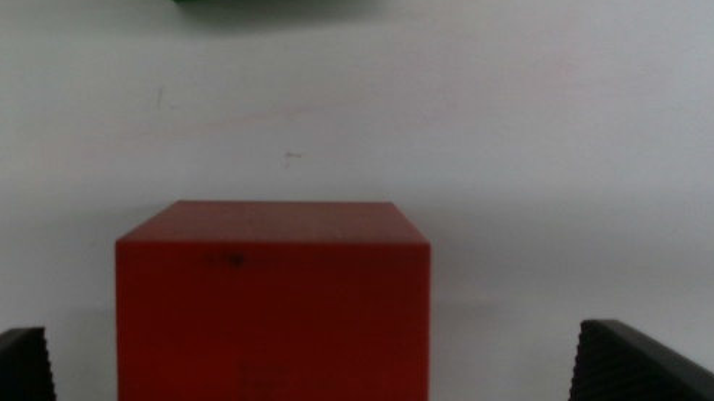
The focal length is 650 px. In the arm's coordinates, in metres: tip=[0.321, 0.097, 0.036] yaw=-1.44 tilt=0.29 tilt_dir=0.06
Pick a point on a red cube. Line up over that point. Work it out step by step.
Red cube: pixel (271, 329)
Where the gripper would land: (320, 378)
Gap right in the image ≈ -0.008 m
Gap up in the image ≈ 0.015 m
Image right, in the arm's axes = (cos(yaw), sin(yaw)) = (cos(-1.44), sin(-1.44)) = (0.130, -0.991)
Image up, in the arm's axes = (-sin(yaw), cos(yaw)) = (0.991, 0.130)
Move = gap right × image right + gap up × image up = -0.008 × (0.130, -0.991) + 0.015 × (0.991, 0.130) = (0.014, 0.010) m
Goal = tip + move = (0.321, 0.097) + (0.014, 0.010) = (0.335, 0.107) m
Length of the move = √(0.014² + 0.010²) = 0.017 m
Lined up already (within 0.02 m)? 0.017 < 0.02, so yes
